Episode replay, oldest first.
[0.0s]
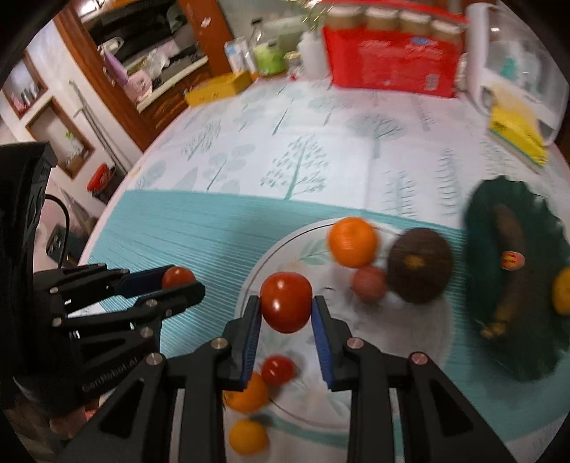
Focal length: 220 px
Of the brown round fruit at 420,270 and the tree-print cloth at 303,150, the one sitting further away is the tree-print cloth.
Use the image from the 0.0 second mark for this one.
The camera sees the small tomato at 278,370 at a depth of 5.7 in.
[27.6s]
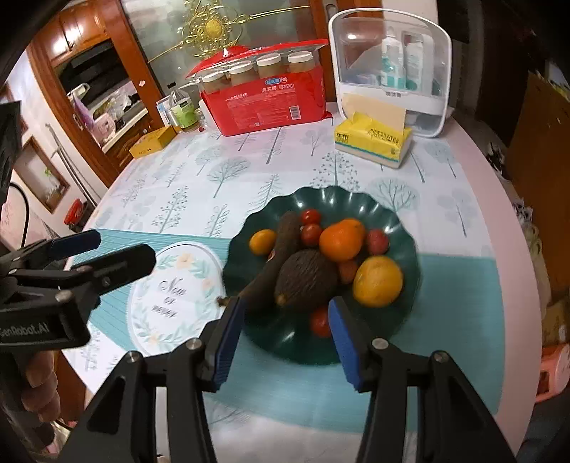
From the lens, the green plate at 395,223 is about 10.0 in away.
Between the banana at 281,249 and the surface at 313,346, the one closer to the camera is the surface at 313,346.
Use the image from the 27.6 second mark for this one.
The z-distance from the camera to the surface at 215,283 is 11.4 in.
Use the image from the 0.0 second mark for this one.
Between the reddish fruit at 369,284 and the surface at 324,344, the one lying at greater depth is the reddish fruit at 369,284.
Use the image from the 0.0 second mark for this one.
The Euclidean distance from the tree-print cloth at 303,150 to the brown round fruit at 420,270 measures 9.1 in.
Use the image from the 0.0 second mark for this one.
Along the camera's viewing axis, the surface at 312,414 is 5.4 in out.
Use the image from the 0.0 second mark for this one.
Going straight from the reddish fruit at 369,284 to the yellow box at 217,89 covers 23.1 in.
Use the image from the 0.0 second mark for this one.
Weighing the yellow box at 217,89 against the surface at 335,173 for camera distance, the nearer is the surface at 335,173.
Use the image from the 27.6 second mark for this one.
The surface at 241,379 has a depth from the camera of 8.4 in.
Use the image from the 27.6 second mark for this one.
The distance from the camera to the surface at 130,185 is 20.7 in.
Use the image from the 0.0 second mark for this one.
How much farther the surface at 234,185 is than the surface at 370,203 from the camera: 2.5 in.
